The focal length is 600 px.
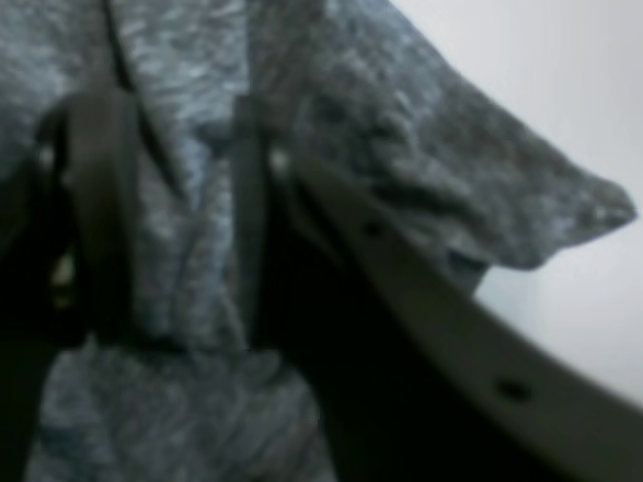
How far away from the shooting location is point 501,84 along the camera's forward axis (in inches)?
8.60

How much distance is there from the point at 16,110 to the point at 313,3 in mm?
72

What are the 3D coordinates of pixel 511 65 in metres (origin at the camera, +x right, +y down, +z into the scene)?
(0.062, -0.061, 0.220)

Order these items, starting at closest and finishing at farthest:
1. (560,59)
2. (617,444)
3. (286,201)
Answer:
(617,444) < (286,201) < (560,59)

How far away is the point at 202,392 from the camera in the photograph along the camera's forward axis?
0.146 meters

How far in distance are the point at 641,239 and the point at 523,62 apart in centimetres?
8.2

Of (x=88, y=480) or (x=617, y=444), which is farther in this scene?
(x=88, y=480)

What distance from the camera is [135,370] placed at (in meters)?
0.139

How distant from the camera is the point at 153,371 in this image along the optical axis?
0.141 meters

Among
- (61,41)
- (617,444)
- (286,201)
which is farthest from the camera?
(61,41)

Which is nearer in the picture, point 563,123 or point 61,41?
point 61,41

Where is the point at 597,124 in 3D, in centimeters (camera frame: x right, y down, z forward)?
(9.6, -4.3, 23.9)

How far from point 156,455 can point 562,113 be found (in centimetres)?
17.9

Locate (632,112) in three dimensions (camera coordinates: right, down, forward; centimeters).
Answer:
(11.0, -4.8, 24.7)

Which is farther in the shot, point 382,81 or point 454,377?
point 382,81

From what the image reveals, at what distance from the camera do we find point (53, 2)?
0.122 metres

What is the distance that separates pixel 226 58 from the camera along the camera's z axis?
13.9 centimetres

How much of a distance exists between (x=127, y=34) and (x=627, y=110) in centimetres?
19.2

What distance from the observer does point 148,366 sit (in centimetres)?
14.0

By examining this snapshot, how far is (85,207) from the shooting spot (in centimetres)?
8.2

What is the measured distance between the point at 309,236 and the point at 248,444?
0.286 feet

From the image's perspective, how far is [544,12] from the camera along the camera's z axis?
0.225 metres
